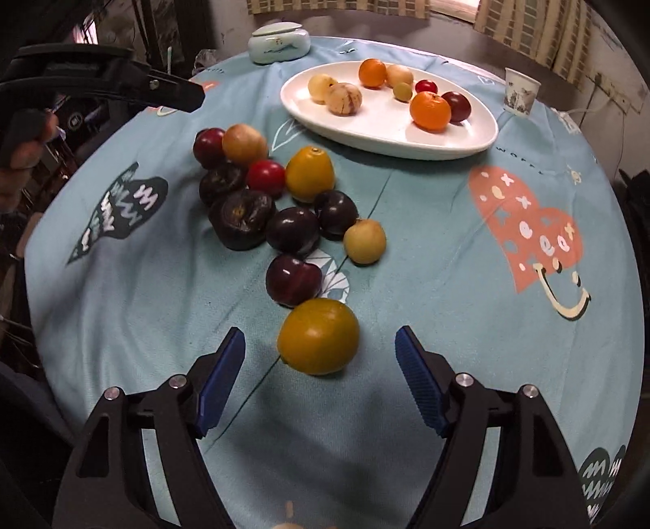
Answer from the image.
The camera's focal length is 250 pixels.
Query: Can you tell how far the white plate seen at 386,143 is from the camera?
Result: 0.168 metres
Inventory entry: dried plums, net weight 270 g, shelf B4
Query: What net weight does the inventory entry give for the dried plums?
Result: 270 g
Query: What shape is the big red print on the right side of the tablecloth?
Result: A heart
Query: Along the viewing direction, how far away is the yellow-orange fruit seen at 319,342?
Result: 0.106 metres
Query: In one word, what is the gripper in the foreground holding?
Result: Nothing
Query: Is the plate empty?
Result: No, it isn't
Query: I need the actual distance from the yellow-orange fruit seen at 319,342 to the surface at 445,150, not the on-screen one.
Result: 0.169 metres
